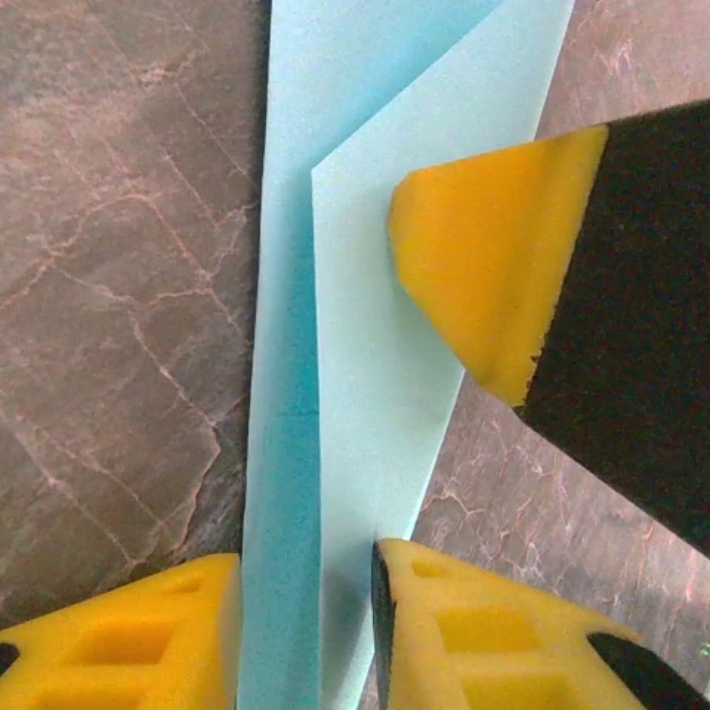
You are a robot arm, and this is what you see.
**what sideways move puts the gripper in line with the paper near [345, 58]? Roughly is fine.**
Around 5 mm to the right.

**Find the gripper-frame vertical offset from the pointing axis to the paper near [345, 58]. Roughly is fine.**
It's 75 mm up in the gripper's frame.

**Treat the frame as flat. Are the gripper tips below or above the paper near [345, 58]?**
The gripper tips appear below the paper near [345, 58] in the frame.

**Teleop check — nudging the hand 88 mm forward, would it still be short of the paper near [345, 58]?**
Nope

